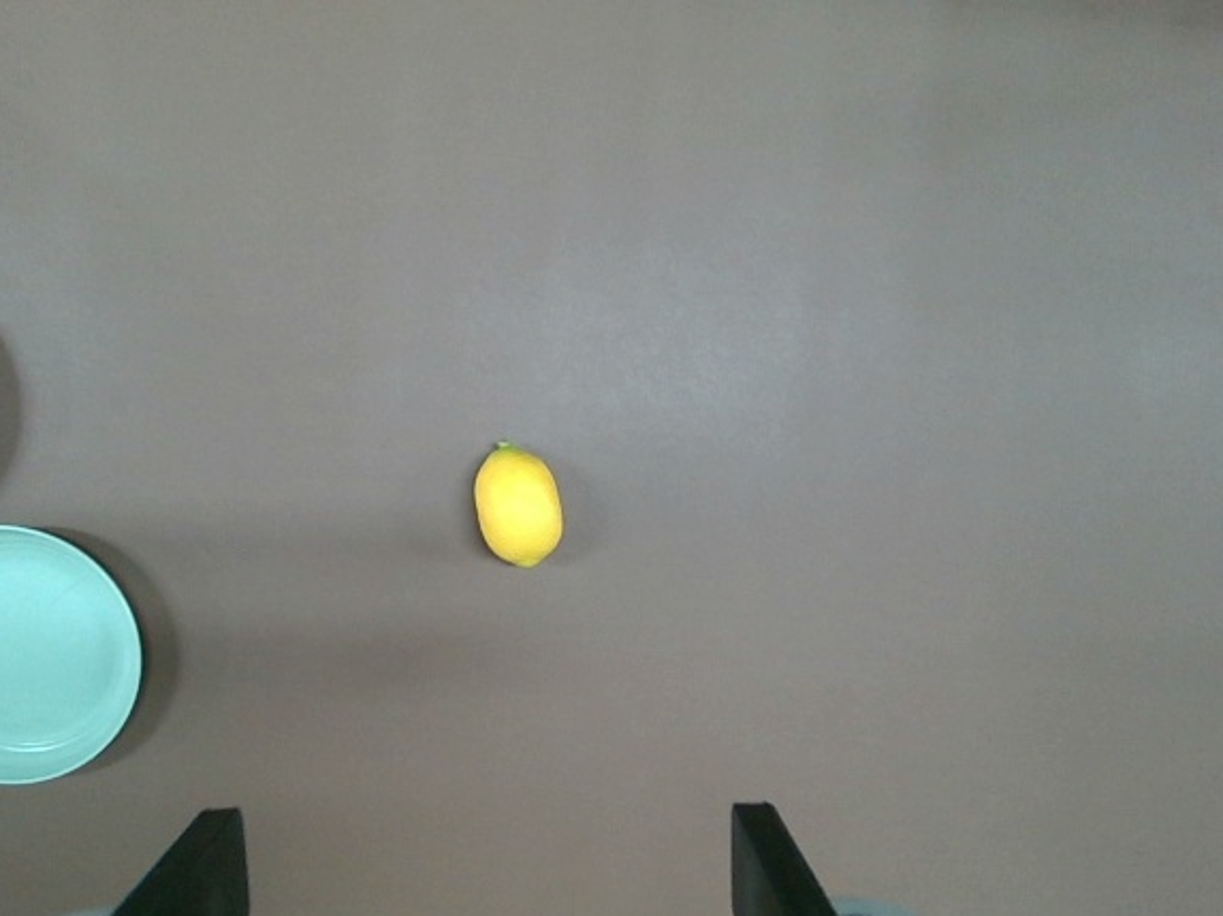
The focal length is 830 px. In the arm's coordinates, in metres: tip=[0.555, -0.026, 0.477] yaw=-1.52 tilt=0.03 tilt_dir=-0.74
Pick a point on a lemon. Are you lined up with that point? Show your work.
Lemon: pixel (513, 485)
Where the gripper would land: (512, 543)
Error right in the image: about 0.001 m
Error up in the image: about 0.041 m
Image right, in the arm's axes = (cos(yaw), sin(yaw)) = (cos(-1.52), sin(-1.52)) = (0.051, -0.999)
Image up, in the arm's axes = (-sin(yaw), cos(yaw)) = (0.999, 0.051)
Move = error right * image right + error up * image up = 0.001 * (0.051, -0.999) + 0.041 * (0.999, 0.051) = (0.041, 0.001) m
New position = tip + move = (0.555, -0.026) + (0.041, 0.001) = (0.596, -0.025) m
Distance to move = sqrt(0.041^2 + 0.001^2) = 0.041 m
Lined up (within 0.02 m)? 0.041 >= 0.02, so no
